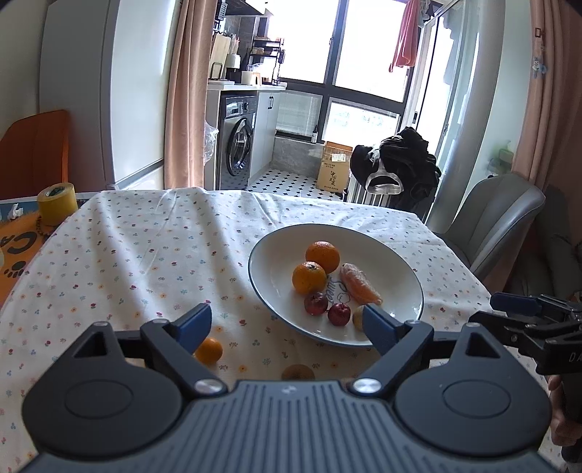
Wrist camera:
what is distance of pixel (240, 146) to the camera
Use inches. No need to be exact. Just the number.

74

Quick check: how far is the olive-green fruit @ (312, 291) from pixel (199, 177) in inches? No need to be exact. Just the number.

Not found.

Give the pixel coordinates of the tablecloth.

(146, 246)

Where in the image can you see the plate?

(276, 255)

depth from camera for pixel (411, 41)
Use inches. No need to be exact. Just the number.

57

